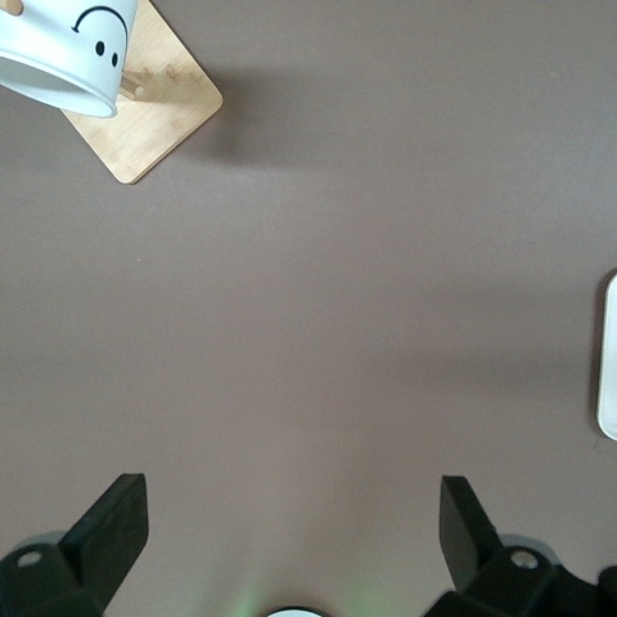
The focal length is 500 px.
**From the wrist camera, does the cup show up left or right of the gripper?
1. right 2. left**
2. left

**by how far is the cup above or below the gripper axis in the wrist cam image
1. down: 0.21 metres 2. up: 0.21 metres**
2. up: 0.21 metres

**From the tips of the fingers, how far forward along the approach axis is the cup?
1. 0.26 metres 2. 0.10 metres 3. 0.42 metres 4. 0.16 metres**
4. 0.16 metres

